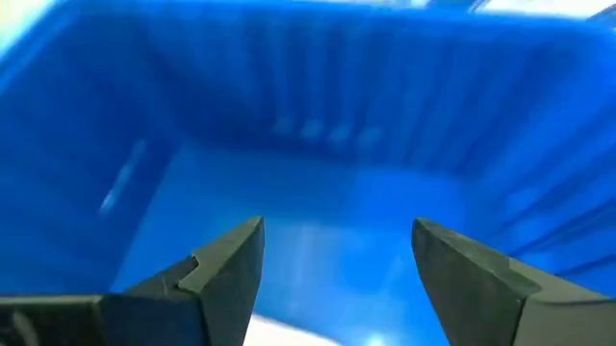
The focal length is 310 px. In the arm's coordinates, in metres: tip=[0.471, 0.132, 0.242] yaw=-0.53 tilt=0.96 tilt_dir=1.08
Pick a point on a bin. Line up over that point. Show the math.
Bin: at (343, 119)
Where the gripper would land: (335, 330)
Gap right in the picture: about 0.015 m
Gap up in the picture: about 0.184 m
Picture right, in the arm's axes = (cos(yaw), sin(yaw)) = (cos(-0.53), sin(-0.53)) = (0.863, -0.506)
Picture up, in the arm's axes = (-sin(yaw), cos(yaw)) = (0.506, 0.863)
Move = gap right * picture right + gap up * picture up = 0.015 * (0.863, -0.506) + 0.184 * (0.506, 0.863) = (0.106, 0.151) m
Goal = tip + move = (0.471, 0.132) + (0.106, 0.151) = (0.577, 0.283) m
Length of the move = sqrt(0.106^2 + 0.151^2) = 0.184 m
Lined up already (within 0.02 m)? 0.184 >= 0.02, so no
